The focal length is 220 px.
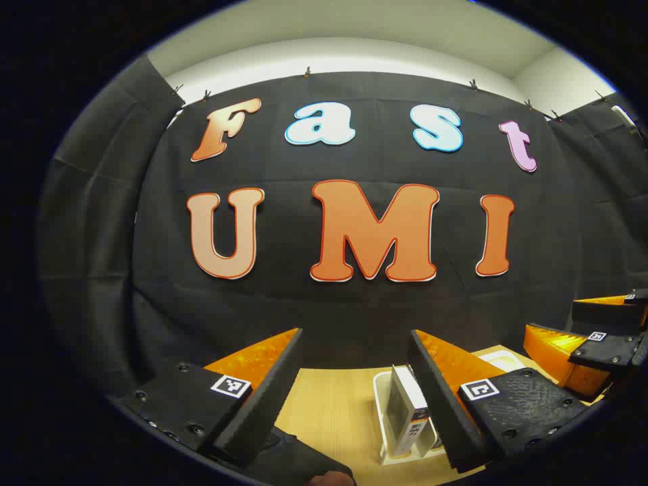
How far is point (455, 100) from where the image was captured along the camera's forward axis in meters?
0.457

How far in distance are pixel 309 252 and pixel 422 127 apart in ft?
1.678

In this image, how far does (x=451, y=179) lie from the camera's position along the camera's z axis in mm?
486

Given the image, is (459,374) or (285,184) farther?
(285,184)

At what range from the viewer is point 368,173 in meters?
0.516

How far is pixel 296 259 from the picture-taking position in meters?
0.560

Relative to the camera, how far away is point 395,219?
1.681 feet

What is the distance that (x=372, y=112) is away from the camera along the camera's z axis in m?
0.511

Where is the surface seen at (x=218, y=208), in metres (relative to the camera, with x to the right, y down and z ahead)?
(-0.320, -0.117, 0.588)

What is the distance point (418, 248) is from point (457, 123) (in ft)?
1.502

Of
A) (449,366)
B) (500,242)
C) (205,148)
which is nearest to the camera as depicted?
(449,366)

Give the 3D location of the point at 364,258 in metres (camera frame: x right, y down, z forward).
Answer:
(0.101, 0.043, 0.528)

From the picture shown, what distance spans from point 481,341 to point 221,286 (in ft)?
2.815

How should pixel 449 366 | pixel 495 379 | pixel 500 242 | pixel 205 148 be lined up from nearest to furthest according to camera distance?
1. pixel 495 379
2. pixel 449 366
3. pixel 500 242
4. pixel 205 148

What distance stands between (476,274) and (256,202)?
25.98 inches

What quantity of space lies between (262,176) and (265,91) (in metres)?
0.397

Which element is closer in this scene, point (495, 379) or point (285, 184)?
point (495, 379)

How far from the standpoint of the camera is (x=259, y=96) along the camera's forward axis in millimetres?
567

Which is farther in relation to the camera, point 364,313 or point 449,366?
point 364,313

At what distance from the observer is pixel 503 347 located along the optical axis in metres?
0.443

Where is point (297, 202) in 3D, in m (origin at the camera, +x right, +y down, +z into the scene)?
(-0.071, -0.120, 0.550)

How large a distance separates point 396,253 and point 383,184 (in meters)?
0.201

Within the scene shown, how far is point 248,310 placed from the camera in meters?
0.590
